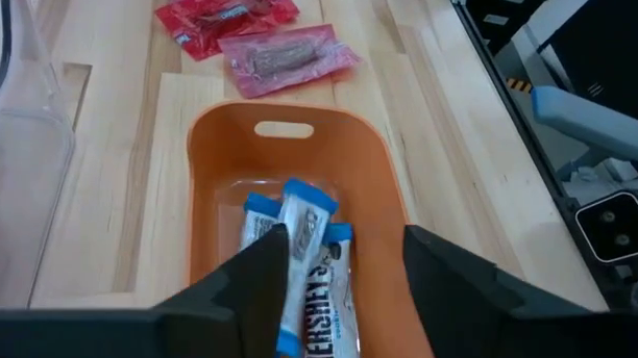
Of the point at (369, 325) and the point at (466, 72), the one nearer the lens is the point at (369, 325).
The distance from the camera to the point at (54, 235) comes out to 171 mm.
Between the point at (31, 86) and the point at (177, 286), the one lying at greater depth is the point at (31, 86).
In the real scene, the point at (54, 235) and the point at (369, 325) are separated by 171 mm, point to point.
